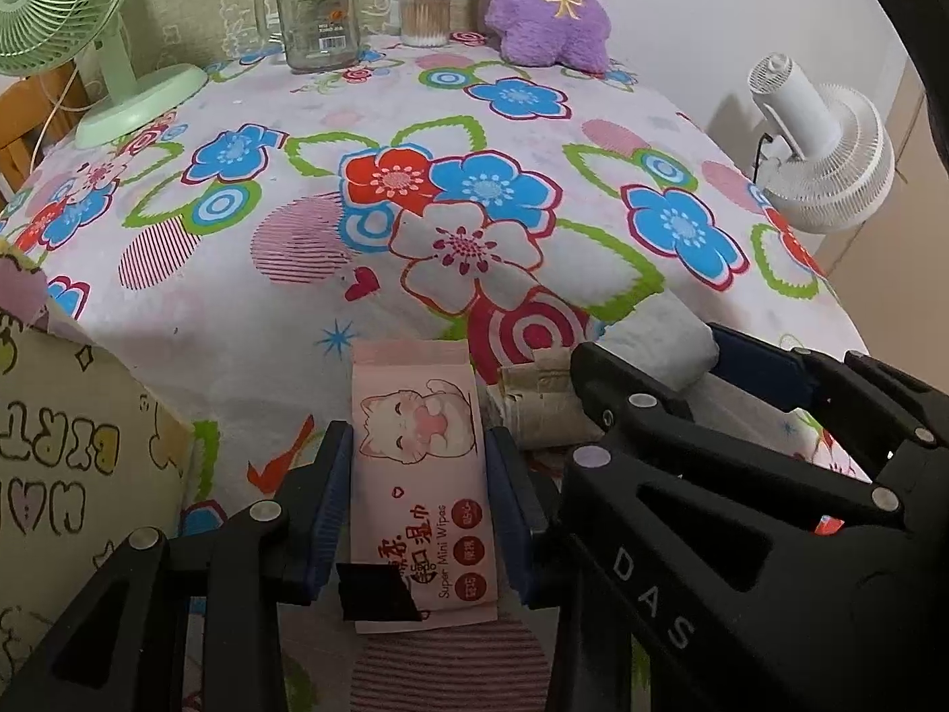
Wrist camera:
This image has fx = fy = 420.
Input: Were the two exactly the same model, which would appear tinier in this gripper's view, the purple plush at 547,13 or the cat drawing at 409,427?
Options: the cat drawing | the purple plush
Output: the purple plush
Input: With view-space z negative in front of the camera, would the cat drawing at 409,427 or the purple plush at 547,13 have a z of smaller magnitude? Answer the purple plush at 547,13 or the cat drawing at 409,427.
Options: the cat drawing | the purple plush
Output: the cat drawing
